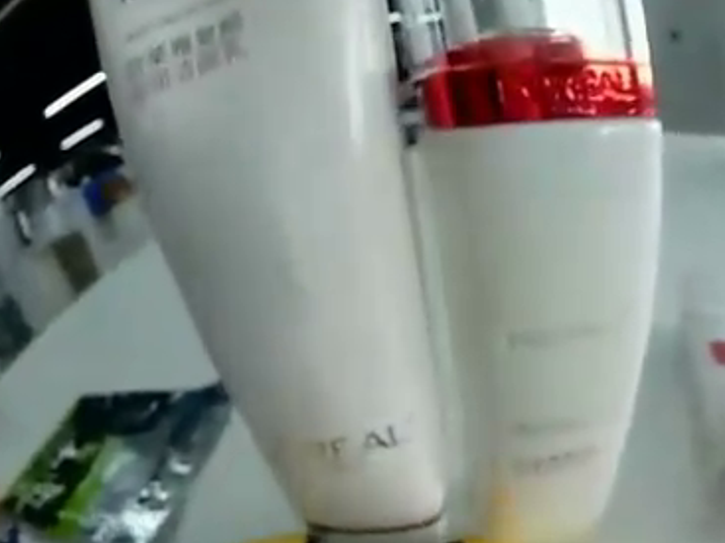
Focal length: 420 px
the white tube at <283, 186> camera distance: 0.054 m
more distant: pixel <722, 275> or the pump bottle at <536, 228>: pixel <722, 275>
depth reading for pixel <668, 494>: 0.098 m
